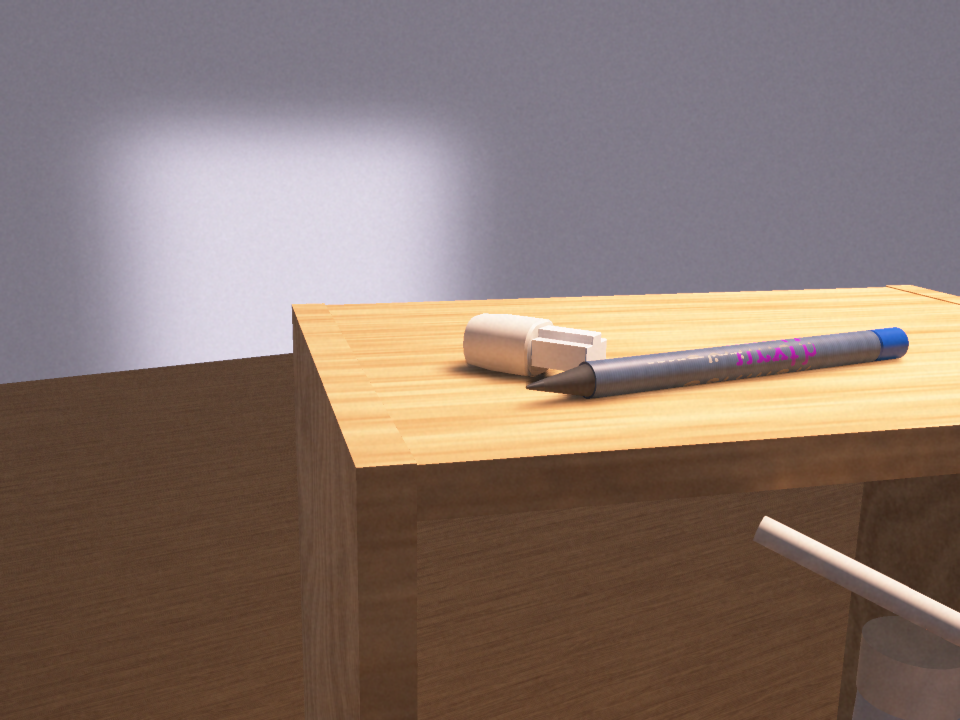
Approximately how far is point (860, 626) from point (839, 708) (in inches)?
1.79

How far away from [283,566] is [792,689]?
130.4 centimetres

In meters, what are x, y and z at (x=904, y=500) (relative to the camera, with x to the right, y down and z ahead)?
(0.170, 0.056, 0.388)

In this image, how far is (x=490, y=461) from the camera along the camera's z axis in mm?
183

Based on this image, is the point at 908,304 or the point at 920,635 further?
the point at 908,304

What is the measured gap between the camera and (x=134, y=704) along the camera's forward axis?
1.96 meters

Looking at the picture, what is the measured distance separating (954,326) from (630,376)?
151 millimetres

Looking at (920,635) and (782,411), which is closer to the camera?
(782,411)

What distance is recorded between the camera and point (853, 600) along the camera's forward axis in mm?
423

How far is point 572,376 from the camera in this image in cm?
21.9

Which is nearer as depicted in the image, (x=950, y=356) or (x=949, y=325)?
(x=950, y=356)

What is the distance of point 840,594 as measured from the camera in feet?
8.09

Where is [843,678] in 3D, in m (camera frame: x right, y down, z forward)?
(0.162, 0.142, 0.433)

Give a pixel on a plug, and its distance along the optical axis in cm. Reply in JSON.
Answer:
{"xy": [528, 345], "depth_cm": 23.7}

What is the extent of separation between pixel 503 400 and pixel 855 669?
0.29 m

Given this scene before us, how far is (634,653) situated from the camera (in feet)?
7.14

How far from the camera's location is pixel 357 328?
0.30m

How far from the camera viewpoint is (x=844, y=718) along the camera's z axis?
0.43 meters
